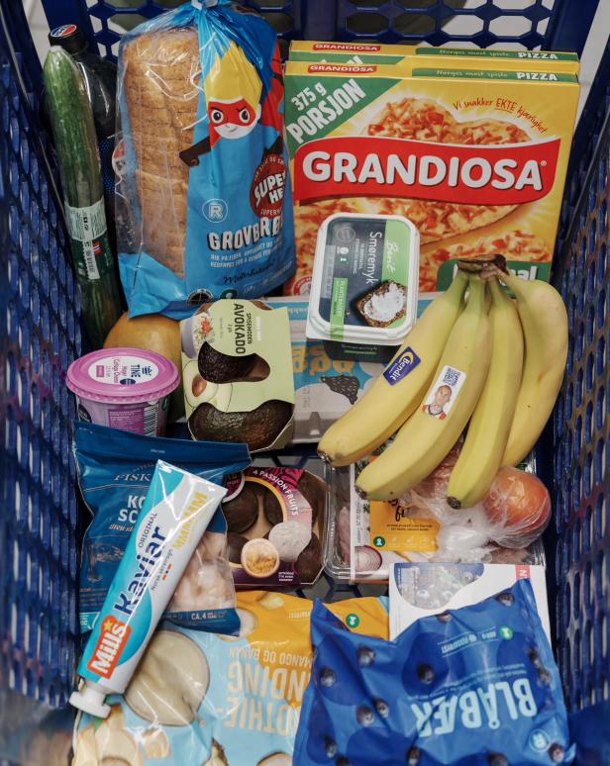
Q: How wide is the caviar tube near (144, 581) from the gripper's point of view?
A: 4.1 cm
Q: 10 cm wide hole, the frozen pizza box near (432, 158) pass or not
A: No
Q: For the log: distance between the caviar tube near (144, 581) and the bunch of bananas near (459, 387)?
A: 25.6 cm
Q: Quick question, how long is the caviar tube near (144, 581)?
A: 17.8 cm
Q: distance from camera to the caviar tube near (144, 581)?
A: 94.9 cm
